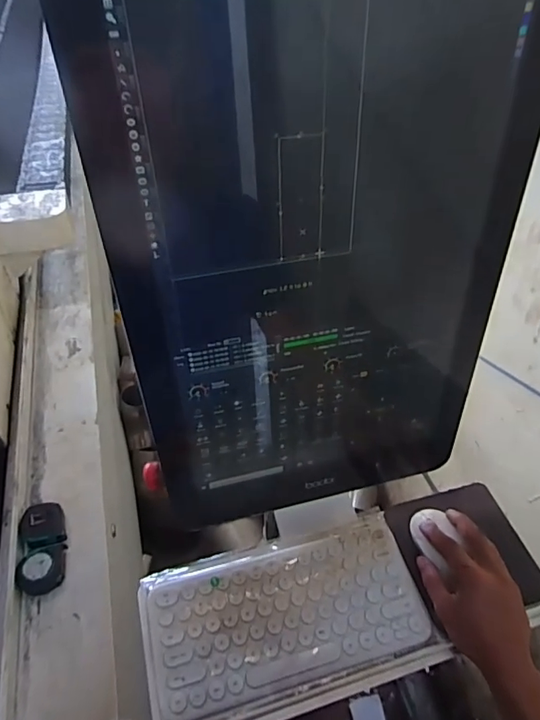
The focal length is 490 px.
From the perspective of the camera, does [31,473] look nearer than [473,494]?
No

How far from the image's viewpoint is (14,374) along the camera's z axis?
48.84 inches

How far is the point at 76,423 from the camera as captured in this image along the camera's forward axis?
3.686ft

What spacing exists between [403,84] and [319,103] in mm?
60

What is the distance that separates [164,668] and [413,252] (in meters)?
0.460

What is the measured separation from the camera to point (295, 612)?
1.727 ft

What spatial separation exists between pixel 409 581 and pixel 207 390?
0.332m

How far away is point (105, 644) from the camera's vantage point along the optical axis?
0.806 m

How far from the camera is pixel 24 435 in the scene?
41.91 inches

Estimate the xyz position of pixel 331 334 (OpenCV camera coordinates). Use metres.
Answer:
(0.054, -0.022, 0.435)

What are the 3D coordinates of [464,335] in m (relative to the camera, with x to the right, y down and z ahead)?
(0.186, -0.023, 0.473)

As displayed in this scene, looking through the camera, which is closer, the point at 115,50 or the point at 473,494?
the point at 115,50

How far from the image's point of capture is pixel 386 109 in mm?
338

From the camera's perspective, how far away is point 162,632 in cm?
50.7

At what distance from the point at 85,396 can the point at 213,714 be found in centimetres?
84.1

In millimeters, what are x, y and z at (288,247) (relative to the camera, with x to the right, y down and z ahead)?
(14, -84, 373)

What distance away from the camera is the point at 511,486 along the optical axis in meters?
0.996

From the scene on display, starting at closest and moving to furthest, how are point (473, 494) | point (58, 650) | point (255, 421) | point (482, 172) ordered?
point (482, 172), point (255, 421), point (473, 494), point (58, 650)

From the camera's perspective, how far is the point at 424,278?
0.420 metres

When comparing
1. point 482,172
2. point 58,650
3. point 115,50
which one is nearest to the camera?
point 115,50

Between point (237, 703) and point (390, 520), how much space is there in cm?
26.3

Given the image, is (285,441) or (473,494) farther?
(473,494)

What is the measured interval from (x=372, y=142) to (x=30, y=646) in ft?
2.941
